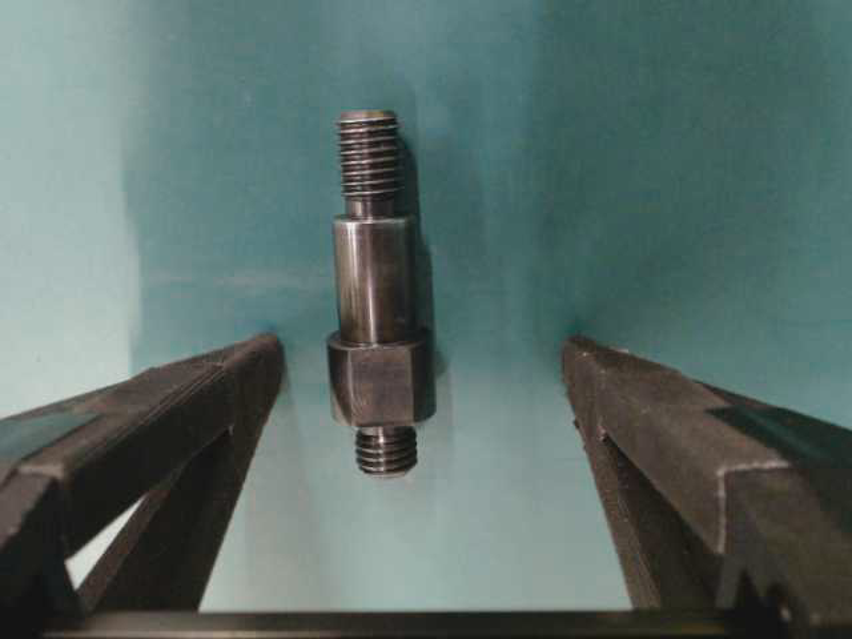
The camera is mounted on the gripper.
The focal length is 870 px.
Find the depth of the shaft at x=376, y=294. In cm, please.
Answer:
I'd estimate 14.9 cm.
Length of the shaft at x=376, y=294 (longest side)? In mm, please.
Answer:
About 65 mm.
